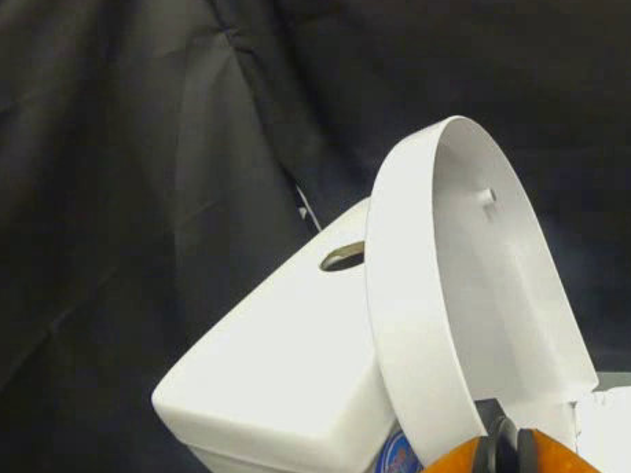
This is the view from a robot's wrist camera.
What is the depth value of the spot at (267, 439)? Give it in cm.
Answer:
About 18.9 cm.
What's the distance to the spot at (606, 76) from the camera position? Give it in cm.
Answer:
I'd say 71.7 cm.
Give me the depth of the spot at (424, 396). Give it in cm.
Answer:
It's about 13.7 cm away.
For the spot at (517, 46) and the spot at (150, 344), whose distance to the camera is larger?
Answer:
The spot at (150, 344) lies farther out.
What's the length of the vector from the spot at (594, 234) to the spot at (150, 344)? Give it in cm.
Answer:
105.5 cm or so.
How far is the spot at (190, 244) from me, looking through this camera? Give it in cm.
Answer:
Around 101.9 cm.
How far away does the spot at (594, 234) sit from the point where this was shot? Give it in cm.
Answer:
90.2 cm from the camera.
